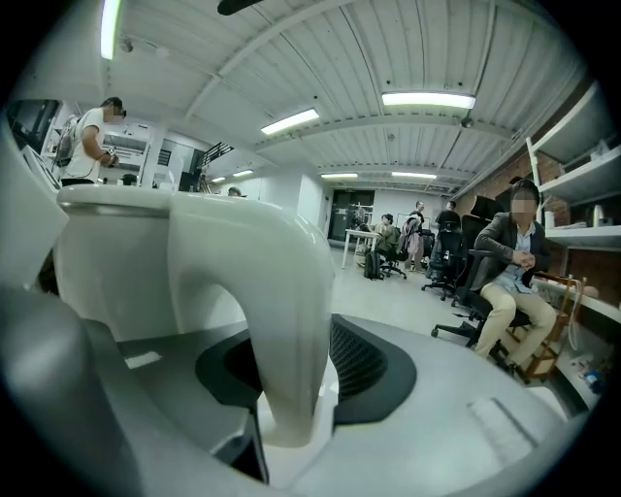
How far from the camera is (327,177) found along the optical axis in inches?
178.78

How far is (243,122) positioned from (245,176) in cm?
318.7

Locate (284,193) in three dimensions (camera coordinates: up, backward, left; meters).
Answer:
(1.712, -4.666, 0.771)

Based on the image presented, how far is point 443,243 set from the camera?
7.182ft

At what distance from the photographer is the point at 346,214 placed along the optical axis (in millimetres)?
5260

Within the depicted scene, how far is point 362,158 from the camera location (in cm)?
371.1

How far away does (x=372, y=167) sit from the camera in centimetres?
393.0

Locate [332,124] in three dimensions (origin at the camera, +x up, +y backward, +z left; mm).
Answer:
(2408, -2426, -482)

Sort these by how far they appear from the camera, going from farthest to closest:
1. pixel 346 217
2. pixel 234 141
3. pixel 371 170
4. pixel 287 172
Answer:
pixel 346 217 > pixel 287 172 > pixel 371 170 > pixel 234 141

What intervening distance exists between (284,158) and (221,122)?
227.3cm

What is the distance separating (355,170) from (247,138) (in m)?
3.279

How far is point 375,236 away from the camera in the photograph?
2429mm

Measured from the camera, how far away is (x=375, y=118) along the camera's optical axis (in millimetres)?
1995

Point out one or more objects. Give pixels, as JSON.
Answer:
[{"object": "curved white handle", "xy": [281, 319]}]

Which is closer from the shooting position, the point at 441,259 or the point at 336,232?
the point at 441,259

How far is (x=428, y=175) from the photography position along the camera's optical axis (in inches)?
114.06

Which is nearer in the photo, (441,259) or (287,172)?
(441,259)

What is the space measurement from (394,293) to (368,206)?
396.1 cm
